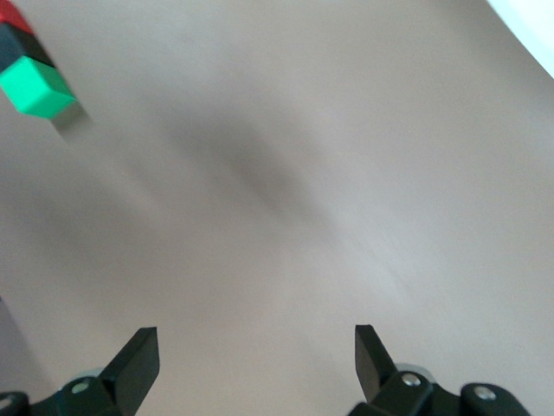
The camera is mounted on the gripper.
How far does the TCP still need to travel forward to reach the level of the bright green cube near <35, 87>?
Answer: Approximately 14.6 centimetres.
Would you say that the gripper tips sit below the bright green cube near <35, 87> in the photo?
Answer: Yes.
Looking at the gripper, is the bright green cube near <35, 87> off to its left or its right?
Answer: Left.
